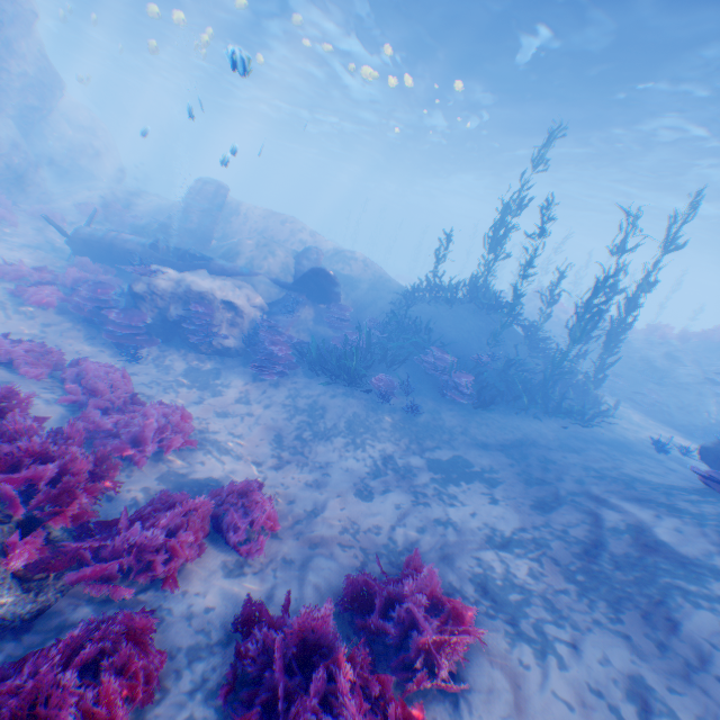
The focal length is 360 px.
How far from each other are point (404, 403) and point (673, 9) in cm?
1502

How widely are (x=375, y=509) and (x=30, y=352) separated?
8.30m

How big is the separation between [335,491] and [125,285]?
40.4 feet

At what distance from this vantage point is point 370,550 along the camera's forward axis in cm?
559

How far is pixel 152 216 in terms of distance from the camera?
20859 mm

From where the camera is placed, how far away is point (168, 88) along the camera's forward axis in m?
42.8

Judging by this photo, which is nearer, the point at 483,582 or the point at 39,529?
the point at 39,529

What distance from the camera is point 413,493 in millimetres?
7207

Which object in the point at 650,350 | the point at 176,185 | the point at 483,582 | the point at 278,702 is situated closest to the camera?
the point at 278,702

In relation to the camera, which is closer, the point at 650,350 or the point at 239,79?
the point at 650,350

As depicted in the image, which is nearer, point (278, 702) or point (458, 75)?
point (278, 702)

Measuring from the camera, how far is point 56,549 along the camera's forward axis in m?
3.68

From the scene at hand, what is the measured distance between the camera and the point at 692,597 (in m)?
4.36

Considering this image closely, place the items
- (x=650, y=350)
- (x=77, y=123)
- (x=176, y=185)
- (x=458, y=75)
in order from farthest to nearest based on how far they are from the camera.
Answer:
(x=176, y=185) → (x=77, y=123) → (x=458, y=75) → (x=650, y=350)

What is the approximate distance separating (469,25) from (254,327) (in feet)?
51.0

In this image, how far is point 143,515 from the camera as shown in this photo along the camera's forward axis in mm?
4562

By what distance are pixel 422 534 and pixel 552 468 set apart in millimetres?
3773

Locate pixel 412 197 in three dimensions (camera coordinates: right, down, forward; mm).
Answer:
(10136, -31496, 69750)

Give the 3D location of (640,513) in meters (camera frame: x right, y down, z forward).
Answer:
(4.63, 2.53, 5.94)

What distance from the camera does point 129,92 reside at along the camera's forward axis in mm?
46500

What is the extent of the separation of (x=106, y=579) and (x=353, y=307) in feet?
41.9

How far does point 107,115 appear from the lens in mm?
45719

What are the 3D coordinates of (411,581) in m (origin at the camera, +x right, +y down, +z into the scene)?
(0.60, 2.58, 4.20)
